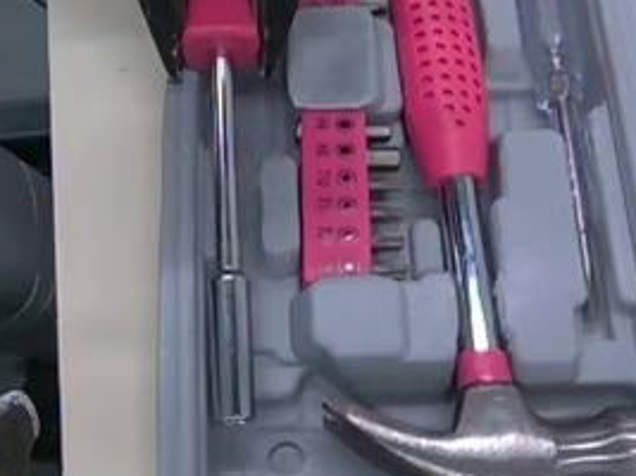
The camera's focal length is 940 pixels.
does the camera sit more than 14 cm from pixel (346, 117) yes
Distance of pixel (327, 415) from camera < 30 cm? yes
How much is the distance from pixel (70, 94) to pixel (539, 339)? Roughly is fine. around 14 cm
